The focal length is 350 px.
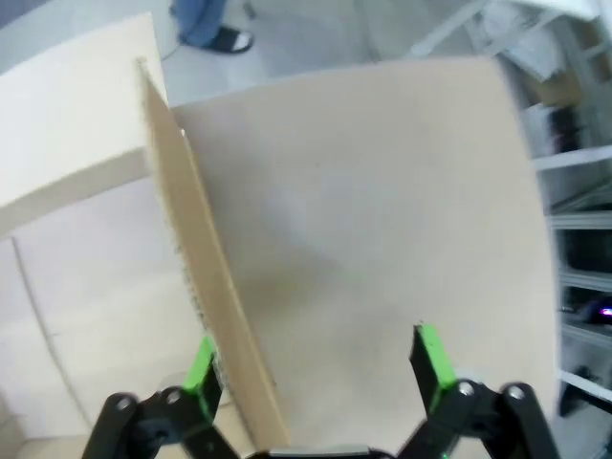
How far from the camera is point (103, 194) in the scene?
29.9cm

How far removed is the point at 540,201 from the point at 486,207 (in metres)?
0.107

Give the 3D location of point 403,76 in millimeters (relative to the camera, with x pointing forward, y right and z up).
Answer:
(356, 109, 185)

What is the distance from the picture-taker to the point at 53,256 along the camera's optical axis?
11.42 inches

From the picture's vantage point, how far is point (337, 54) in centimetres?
121.4

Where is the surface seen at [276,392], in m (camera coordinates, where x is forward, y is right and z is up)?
(0.339, -0.033, -0.163)

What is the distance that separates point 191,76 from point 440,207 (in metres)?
1.095

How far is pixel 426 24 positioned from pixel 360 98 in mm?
1307

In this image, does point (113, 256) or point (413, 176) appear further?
point (413, 176)

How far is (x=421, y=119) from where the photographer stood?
361mm

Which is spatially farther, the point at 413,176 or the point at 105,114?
the point at 413,176

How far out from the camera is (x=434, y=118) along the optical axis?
1.194 feet

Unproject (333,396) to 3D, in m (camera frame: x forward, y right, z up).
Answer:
(0.351, 0.028, -0.174)

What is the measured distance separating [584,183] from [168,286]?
2042 mm

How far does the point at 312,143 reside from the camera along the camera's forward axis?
13.32 inches

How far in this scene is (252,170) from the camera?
1.078ft

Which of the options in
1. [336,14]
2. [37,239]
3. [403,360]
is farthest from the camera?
[336,14]

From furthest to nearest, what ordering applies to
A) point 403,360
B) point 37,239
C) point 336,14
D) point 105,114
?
point 336,14 > point 403,360 > point 37,239 > point 105,114

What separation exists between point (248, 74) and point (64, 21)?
930 millimetres

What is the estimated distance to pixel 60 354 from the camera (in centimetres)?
29.5

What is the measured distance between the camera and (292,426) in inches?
13.58

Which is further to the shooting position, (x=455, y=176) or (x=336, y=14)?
(x=336, y=14)

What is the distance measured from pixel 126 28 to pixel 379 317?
37.0 cm
